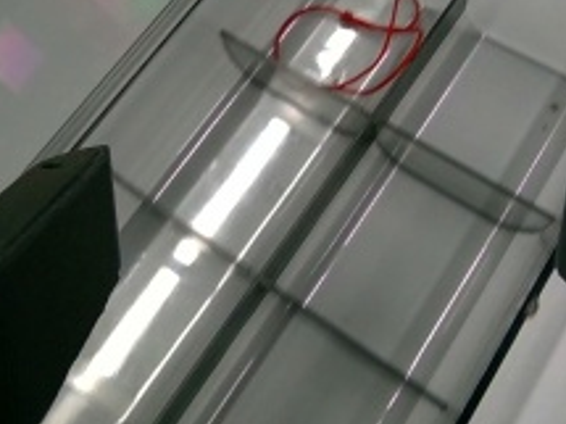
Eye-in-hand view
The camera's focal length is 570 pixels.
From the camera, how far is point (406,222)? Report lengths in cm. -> roughly 18.2 cm
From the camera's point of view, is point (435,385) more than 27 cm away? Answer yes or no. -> no
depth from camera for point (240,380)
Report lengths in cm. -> roughly 17.6 cm
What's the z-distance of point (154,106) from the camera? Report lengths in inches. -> roughly 8.0 in
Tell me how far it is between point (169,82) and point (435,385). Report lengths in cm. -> roughly 13.3 cm
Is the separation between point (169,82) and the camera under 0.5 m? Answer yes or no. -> yes
